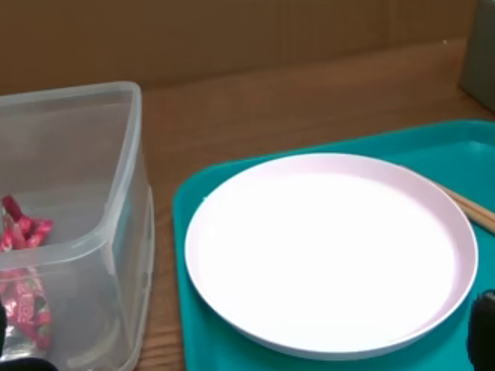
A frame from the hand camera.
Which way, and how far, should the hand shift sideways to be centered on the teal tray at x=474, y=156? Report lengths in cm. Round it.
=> 20 cm right
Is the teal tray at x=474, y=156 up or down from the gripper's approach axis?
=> down
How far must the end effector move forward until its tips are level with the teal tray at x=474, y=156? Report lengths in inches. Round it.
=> ~12 in
